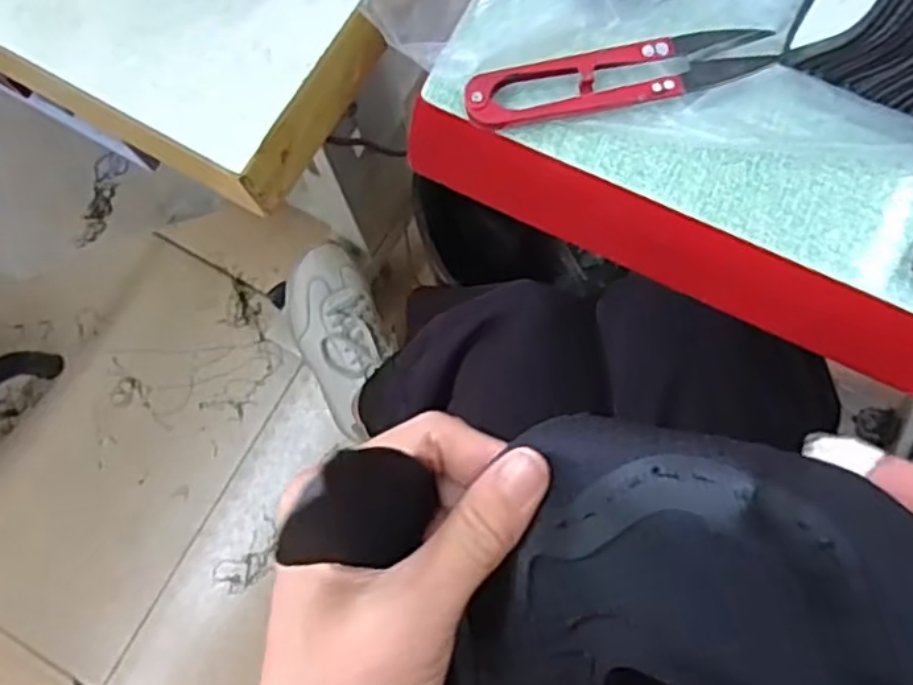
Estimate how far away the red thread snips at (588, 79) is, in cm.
29.4
